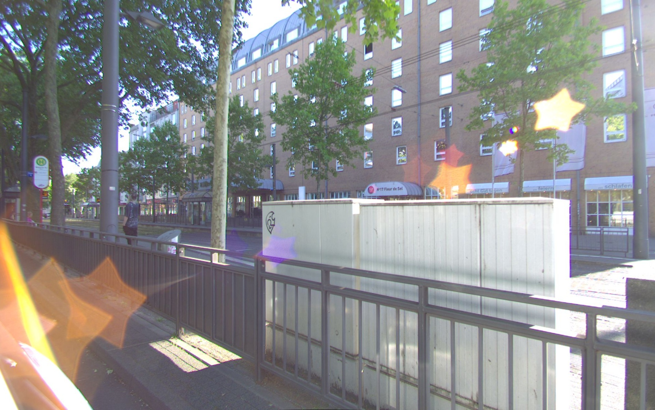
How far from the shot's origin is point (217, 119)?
4.20 meters

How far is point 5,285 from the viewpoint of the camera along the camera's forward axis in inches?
274

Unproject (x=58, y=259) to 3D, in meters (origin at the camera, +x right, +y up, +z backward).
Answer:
(-6.20, -1.26, -7.98)

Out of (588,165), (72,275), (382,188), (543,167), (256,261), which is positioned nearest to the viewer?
(72,275)

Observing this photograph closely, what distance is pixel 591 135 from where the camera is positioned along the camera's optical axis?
891 inches

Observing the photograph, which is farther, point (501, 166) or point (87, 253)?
point (501, 166)

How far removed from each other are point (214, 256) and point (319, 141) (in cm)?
1237

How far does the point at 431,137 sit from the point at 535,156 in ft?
27.5

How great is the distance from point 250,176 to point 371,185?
37.5ft

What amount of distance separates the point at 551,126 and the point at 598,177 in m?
13.2

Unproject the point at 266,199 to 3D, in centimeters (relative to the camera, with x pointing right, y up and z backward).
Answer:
(-51, 4, -307)

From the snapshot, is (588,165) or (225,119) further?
(588,165)

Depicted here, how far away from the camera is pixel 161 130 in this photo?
126 ft

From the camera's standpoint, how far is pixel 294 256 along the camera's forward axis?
12312 mm

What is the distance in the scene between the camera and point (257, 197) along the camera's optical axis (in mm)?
48360

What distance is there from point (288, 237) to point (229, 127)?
600 inches

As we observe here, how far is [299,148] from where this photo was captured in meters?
21.1

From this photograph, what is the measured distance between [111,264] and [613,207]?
27.7 m

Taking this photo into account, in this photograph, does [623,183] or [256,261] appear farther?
[623,183]

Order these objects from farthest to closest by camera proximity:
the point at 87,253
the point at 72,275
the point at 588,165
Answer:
the point at 588,165, the point at 72,275, the point at 87,253

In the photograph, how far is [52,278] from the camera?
694cm

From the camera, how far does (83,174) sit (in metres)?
67.9

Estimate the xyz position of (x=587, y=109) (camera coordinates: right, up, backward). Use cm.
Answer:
(911, 315, -1167)
